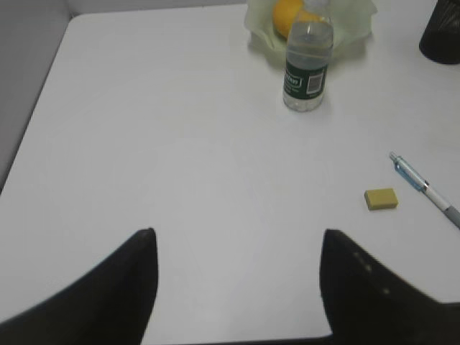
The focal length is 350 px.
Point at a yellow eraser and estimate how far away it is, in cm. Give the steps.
Position in the image: (379, 199)
Edge pixels: (380, 189), (382, 208)
Span in the image = sqrt((382 - 380)^2 + (208 - 189)^2) = 19 px
Physical span: about 2.3 cm
Distance from the camera = focal length * physical span / span in the image = 350 * 2.3 / 19 = 42.4 cm
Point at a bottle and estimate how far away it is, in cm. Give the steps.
Position in the image: (309, 50)
Edge pixels: (286, 52), (330, 57)
Span in the image = sqrt((330 - 286)^2 + (57 - 52)^2) = 44 px
Physical span: about 5.7 cm
Distance from the camera = focal length * physical span / span in the image = 350 * 5.7 / 44 = 45.3 cm
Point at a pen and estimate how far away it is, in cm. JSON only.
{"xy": [403, 168], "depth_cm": 44.3}
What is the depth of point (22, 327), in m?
0.066
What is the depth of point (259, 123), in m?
0.510
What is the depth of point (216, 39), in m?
0.631
